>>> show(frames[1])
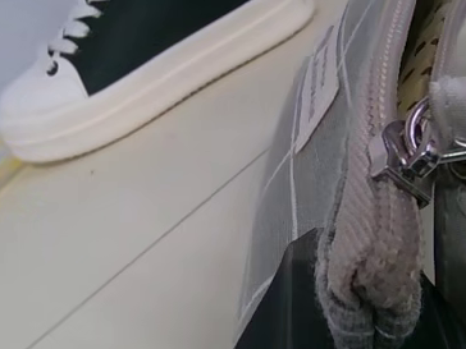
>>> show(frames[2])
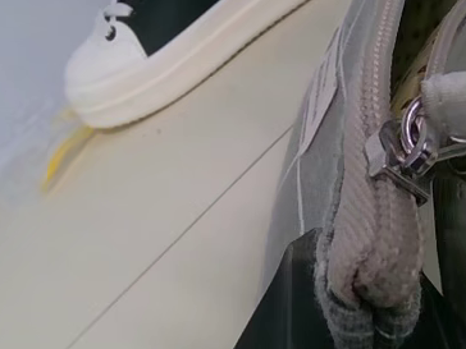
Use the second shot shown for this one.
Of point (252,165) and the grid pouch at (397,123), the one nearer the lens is the grid pouch at (397,123).
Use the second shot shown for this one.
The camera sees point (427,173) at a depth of 7 cm.
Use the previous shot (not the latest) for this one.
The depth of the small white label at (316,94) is 14 cm.
